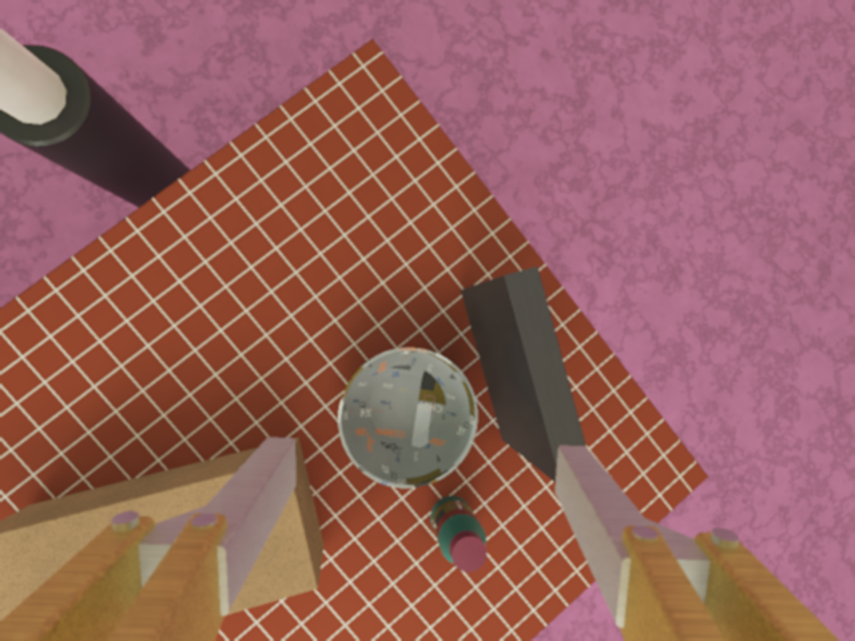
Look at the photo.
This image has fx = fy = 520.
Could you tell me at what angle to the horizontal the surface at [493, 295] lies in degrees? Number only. 90
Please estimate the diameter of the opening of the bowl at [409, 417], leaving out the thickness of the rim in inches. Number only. 4.6
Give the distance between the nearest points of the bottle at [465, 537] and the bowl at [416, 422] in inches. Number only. 1.6
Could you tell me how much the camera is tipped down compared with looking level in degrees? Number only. 82
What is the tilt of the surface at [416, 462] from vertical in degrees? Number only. 27
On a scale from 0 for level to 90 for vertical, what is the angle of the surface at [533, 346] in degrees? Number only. 0
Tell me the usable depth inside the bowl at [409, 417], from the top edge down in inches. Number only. 2.5
